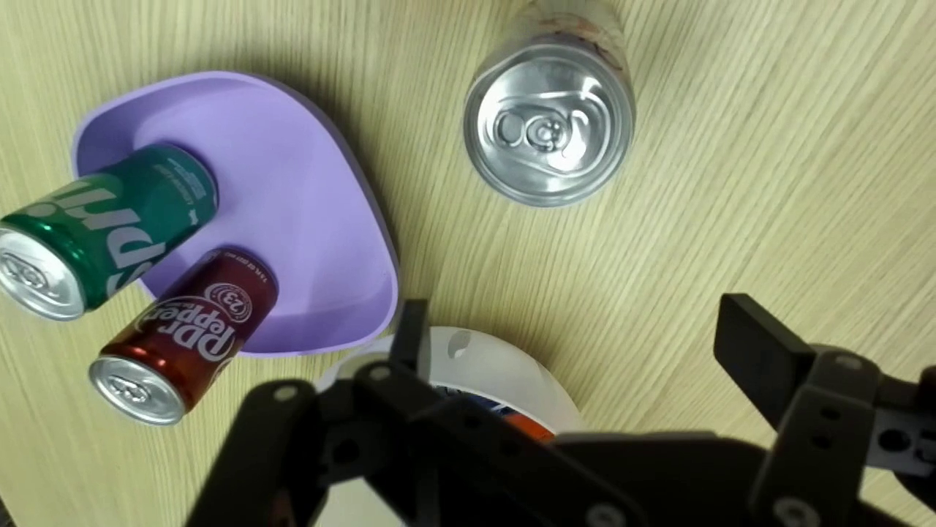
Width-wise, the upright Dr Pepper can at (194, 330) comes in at 5 centimetres.
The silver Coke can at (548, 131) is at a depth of 17 centimetres.
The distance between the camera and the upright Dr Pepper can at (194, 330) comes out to 30 centimetres.
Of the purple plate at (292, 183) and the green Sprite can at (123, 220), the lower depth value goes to the green Sprite can.
